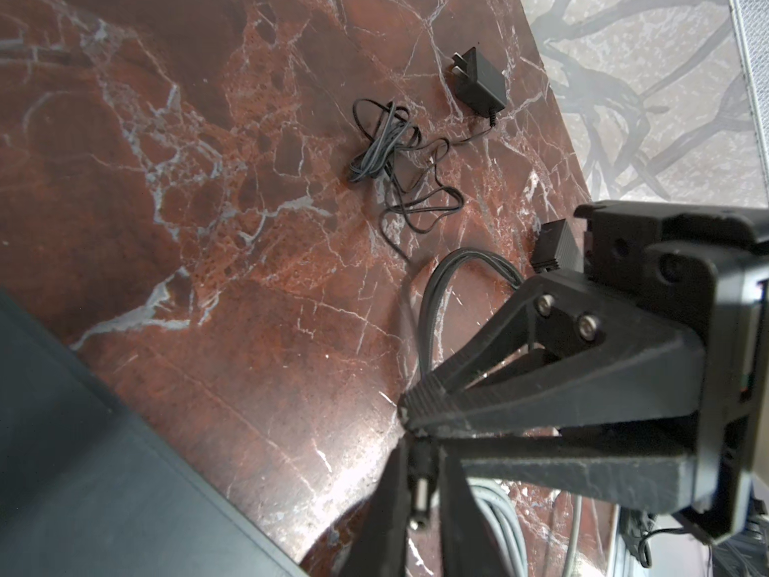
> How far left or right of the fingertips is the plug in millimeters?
right 56
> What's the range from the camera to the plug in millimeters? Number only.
302
